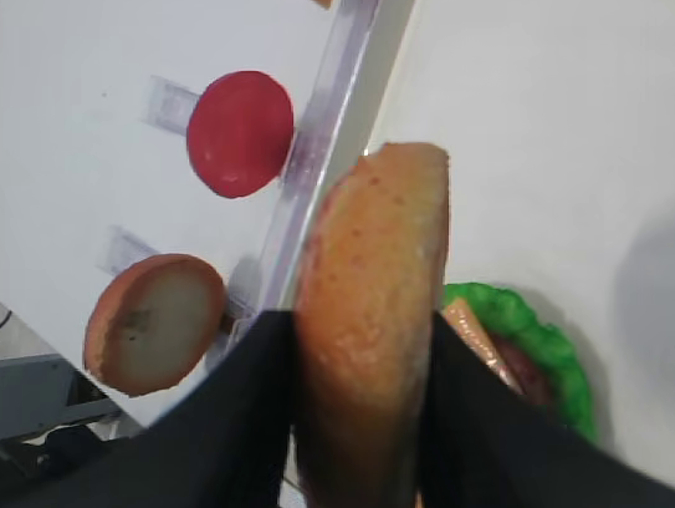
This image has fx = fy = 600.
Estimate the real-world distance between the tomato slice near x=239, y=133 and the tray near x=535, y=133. 17.0 centimetres.
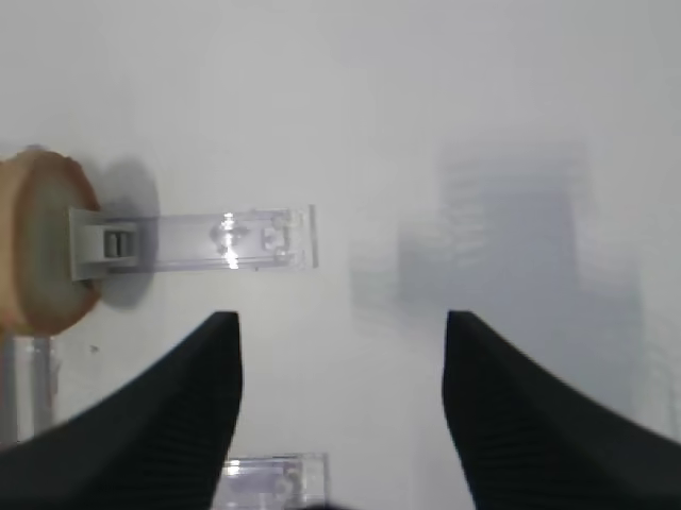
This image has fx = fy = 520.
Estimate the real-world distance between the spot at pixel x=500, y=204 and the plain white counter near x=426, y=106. 7.3 centimetres.
